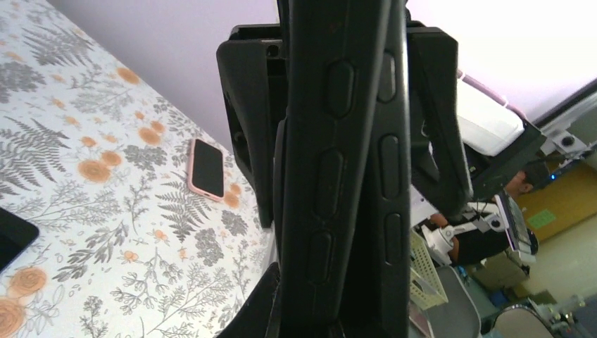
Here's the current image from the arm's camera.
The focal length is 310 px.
depth to the pink-cased phone at (x=206, y=169) - 24.1 inches
the point at (x=48, y=120) distance from viewpoint - 17.2 inches
farther one between the point at (x=469, y=183) and the point at (x=156, y=24) - The point at (x=156, y=24)
nearer of the point at (x=152, y=288) and the point at (x=60, y=40) - The point at (x=152, y=288)
the point at (x=65, y=253)/the point at (x=563, y=48) farther from lens - The point at (x=563, y=48)
Euclidean distance the point at (x=469, y=183) to the pink-cased phone at (x=206, y=169) - 22.2 inches
